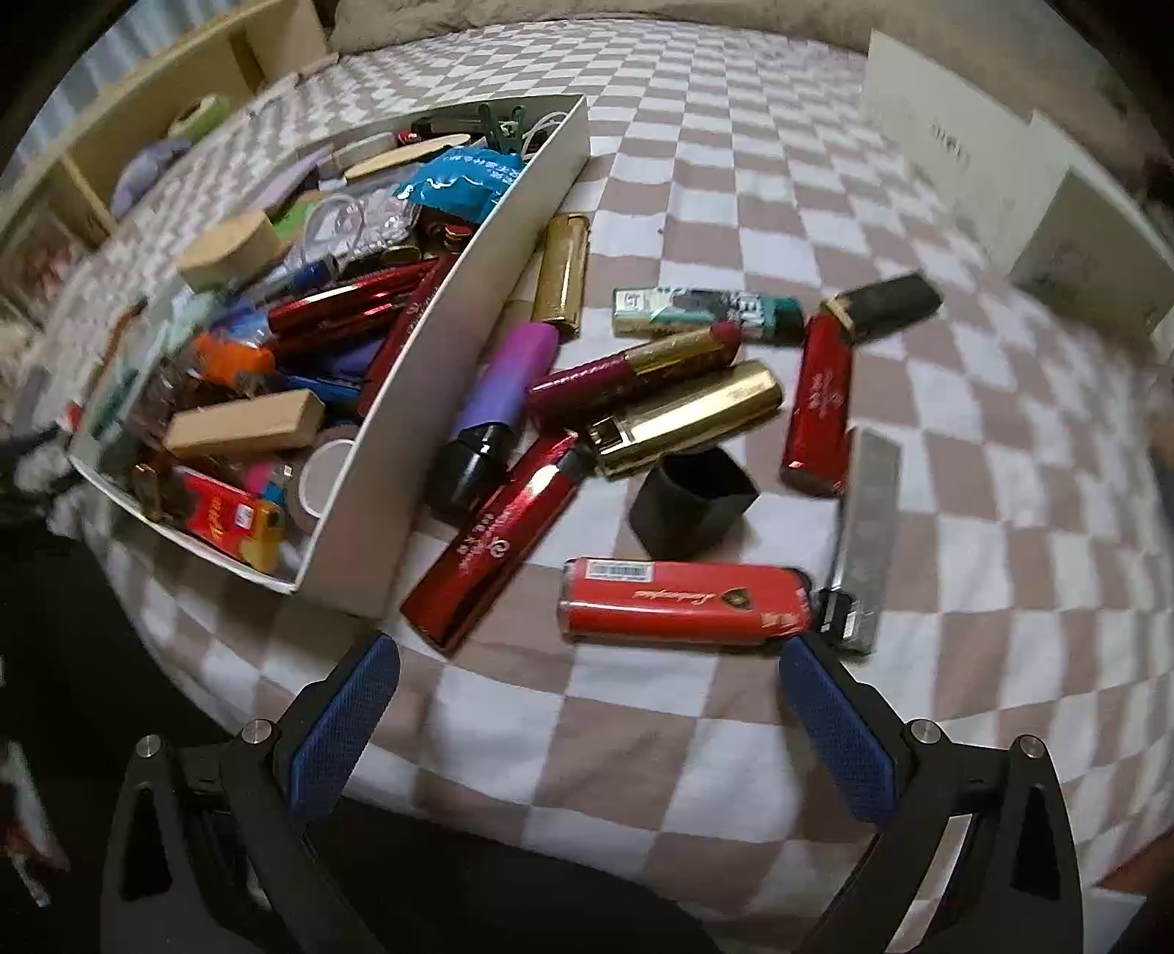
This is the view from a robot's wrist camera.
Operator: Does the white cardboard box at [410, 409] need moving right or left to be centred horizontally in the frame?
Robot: right
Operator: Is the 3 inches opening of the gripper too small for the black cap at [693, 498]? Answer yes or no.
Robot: no
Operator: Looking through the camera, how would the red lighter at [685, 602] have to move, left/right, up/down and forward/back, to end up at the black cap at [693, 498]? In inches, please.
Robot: 0.1 inches to the right, then 1.1 inches up, then 0.1 inches back
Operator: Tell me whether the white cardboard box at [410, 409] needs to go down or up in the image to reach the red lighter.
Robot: down
